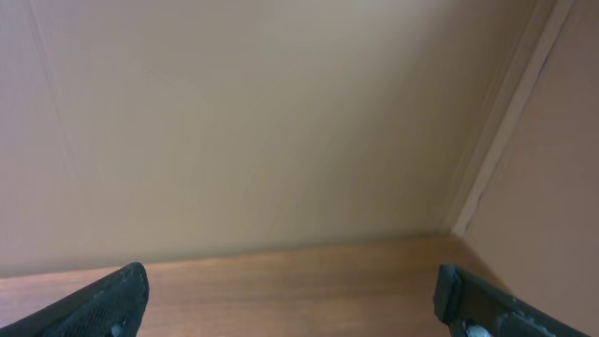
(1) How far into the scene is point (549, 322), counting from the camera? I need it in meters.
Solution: Estimated at 0.061 m.
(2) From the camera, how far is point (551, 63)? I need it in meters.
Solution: Looks like 0.514 m.
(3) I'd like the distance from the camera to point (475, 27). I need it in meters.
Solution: 0.497 m from the camera.
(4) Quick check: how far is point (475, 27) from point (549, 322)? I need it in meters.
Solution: Around 0.565 m, point to point.
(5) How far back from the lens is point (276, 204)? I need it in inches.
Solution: I'd estimate 23.6 in.
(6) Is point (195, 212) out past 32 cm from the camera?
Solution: Yes.
